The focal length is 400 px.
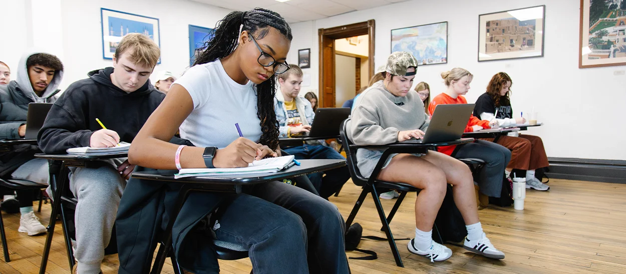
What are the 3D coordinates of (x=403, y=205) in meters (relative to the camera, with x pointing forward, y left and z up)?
(3.36, -0.76, -0.58)

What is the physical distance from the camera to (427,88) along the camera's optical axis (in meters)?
4.98

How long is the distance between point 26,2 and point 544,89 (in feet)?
20.5

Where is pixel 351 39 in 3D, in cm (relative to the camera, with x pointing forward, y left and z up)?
(928, -90, 227)

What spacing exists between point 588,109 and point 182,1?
5.86 m

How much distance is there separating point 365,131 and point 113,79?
1.21m

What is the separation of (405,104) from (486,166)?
103 cm

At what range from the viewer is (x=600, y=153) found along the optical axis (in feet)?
16.0

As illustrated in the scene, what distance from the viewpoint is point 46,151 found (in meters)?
1.57

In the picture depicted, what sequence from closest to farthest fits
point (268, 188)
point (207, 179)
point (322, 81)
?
point (207, 179) < point (268, 188) < point (322, 81)

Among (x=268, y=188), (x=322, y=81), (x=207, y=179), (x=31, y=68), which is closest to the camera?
(x=207, y=179)

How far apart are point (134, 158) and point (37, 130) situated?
1.41 metres

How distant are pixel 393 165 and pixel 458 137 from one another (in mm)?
400

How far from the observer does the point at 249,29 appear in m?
1.20

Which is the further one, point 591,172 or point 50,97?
point 591,172

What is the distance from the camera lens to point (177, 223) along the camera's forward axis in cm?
103

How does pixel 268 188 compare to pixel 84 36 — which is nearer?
pixel 268 188

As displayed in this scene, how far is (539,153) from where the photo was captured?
3.98m

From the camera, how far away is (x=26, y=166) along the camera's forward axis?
216 cm

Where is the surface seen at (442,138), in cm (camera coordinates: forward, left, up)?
(197, -64, -1)

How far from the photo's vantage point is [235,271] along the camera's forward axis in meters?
1.96

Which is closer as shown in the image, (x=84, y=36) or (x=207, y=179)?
(x=207, y=179)

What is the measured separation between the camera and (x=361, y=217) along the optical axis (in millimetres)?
2992
